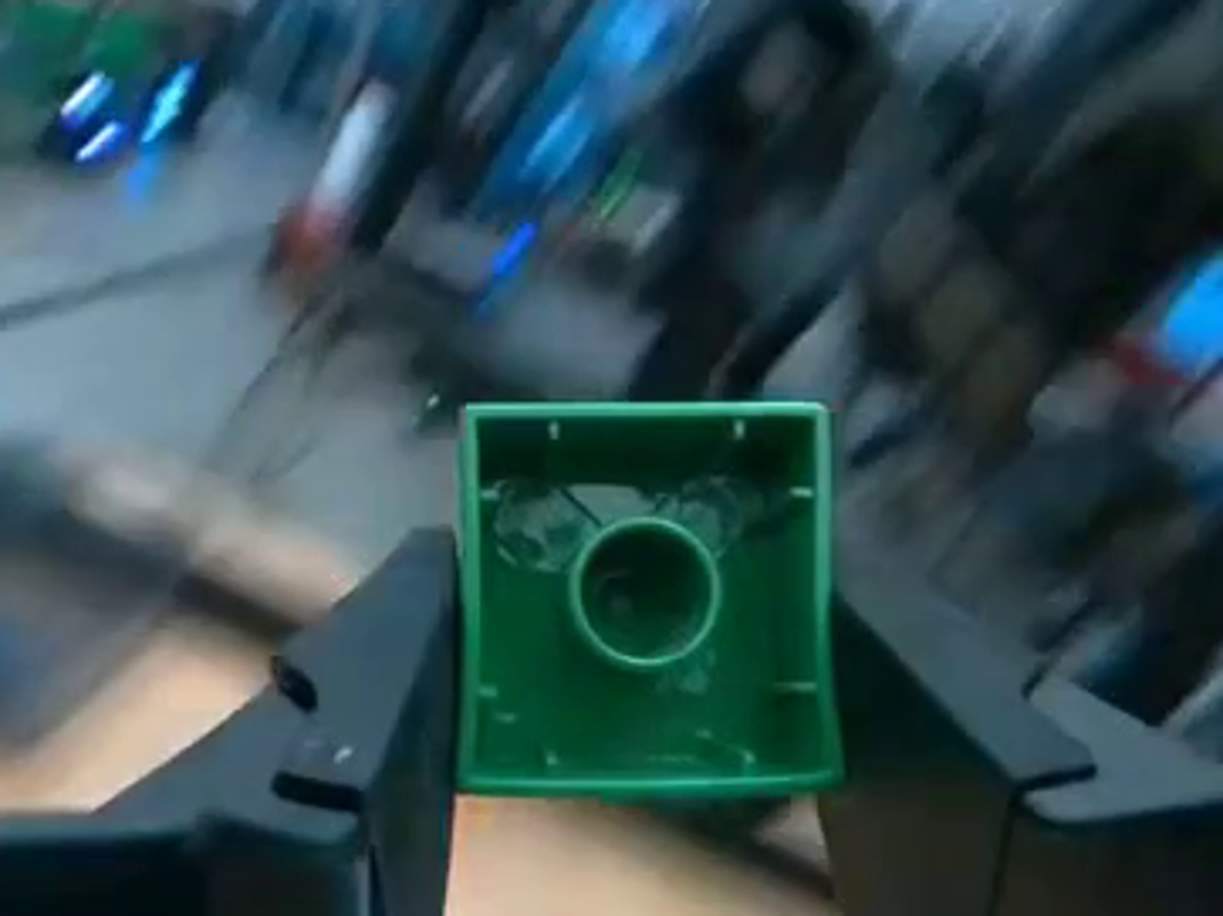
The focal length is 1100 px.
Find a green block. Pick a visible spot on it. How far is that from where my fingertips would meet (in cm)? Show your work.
Where the fingertips would meet: pixel (603, 601), depth ≈ 11.0 cm
Green block: pixel (646, 505), depth ≈ 10.1 cm
Forward = object depth − fingertip depth = 10.1 − 11.0 = -0.9 cm
Right of the fingertips ≈ 0.3 cm
Down from the fingertips ≈ -1.0 cm
Total distance = √(forward² + right² + down²) = √((-0.9)² + 0.3² + (-1.0)²) = 1.4 cm
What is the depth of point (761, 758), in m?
0.10
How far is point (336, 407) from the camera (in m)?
3.62
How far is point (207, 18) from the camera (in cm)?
491.0
